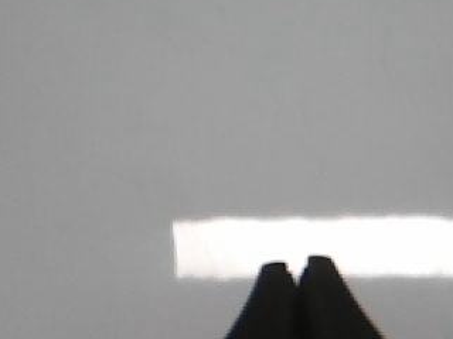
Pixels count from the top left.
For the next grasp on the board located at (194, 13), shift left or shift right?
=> Left.
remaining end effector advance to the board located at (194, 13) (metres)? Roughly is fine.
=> Approximately 0.21 m.
